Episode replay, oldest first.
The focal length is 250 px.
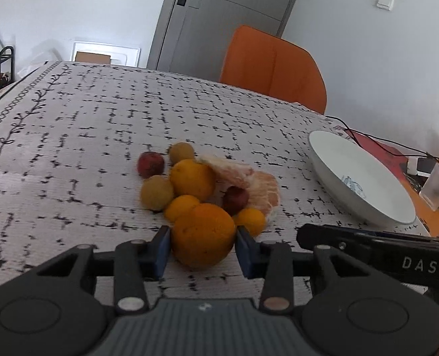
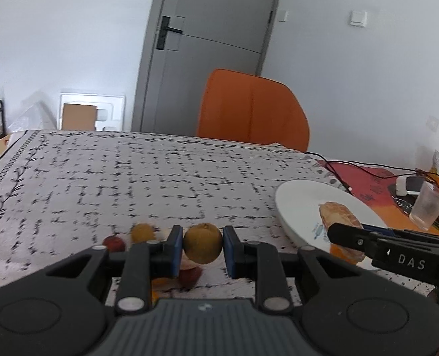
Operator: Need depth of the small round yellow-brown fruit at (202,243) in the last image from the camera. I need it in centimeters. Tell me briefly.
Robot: Somewhere near 12.9 cm.
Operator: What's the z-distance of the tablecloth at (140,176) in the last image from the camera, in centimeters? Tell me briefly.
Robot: Maybe 35.9 cm.
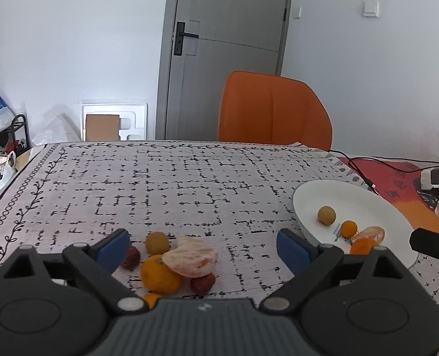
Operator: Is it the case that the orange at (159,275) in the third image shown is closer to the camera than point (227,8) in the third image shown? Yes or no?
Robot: Yes.
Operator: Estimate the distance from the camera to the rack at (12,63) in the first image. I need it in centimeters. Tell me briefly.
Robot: I'd estimate 112.7 cm.
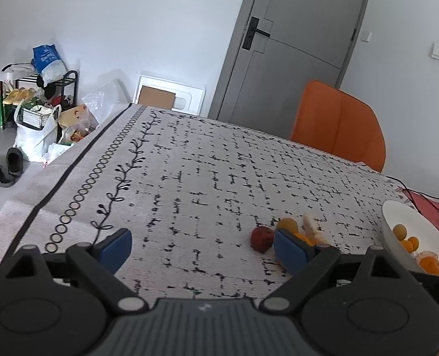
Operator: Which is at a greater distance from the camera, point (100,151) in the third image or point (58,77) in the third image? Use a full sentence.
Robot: Point (58,77) in the third image is the more distant one.
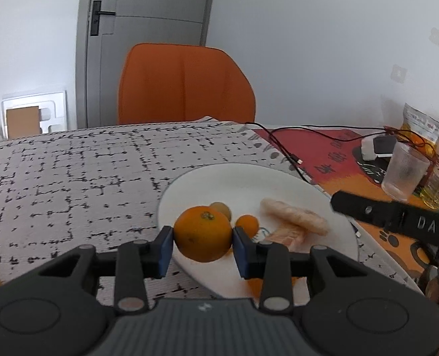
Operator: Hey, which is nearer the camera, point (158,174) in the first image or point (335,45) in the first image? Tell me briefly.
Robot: It's point (158,174) in the first image.
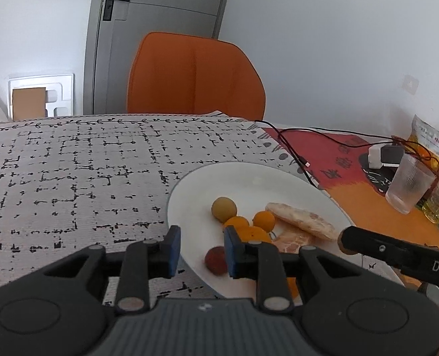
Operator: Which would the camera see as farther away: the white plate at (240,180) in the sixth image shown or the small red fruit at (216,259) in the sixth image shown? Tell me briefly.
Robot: The white plate is farther.
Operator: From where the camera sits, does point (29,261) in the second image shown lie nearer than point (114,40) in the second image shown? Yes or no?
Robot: Yes.
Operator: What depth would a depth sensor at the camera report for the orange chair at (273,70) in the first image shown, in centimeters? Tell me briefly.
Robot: 82.8 cm, roughly.
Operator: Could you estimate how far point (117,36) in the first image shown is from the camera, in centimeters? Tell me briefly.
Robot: Somewhere near 133.1 cm.
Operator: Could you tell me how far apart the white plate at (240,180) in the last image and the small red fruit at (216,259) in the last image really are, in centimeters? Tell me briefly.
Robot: approx 12.3 cm
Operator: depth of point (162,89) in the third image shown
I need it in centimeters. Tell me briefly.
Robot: It's 157.8 cm away.
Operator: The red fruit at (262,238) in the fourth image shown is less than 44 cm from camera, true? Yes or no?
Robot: Yes.
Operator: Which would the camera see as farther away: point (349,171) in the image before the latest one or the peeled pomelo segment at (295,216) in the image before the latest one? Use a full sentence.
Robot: Point (349,171) in the image before the latest one is further.
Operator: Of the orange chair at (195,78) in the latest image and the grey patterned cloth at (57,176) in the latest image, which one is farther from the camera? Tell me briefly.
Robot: The orange chair.
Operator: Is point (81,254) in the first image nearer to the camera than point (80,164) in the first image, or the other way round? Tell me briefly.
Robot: Looks like point (81,254) in the first image.
